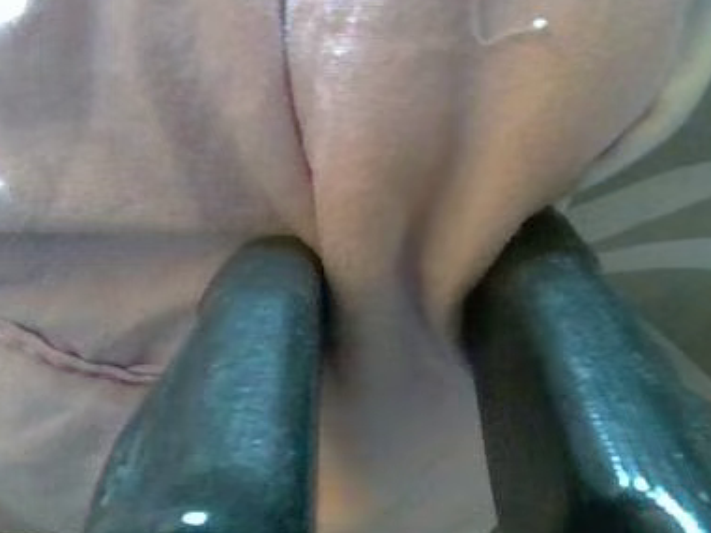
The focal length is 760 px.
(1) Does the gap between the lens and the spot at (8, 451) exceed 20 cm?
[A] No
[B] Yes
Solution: [A]
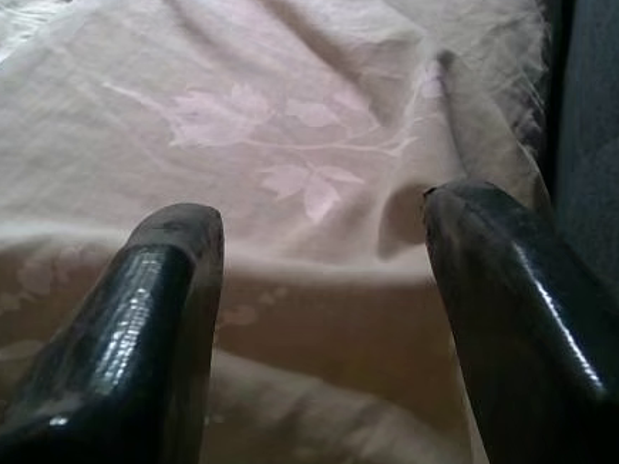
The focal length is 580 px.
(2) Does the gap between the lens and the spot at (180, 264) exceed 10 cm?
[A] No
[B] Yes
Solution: [A]
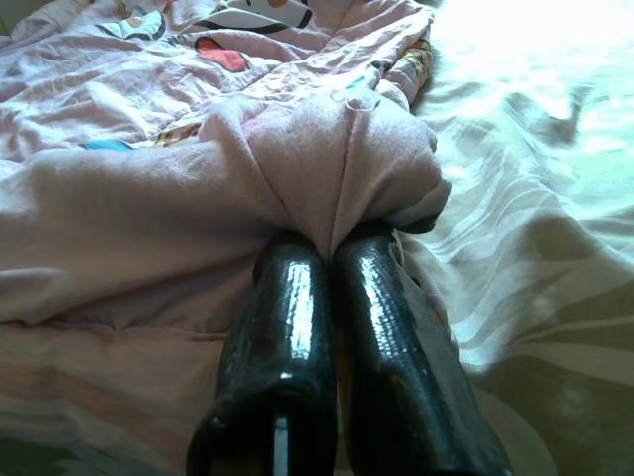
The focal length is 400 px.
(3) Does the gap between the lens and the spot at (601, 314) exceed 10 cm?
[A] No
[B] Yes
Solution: [B]
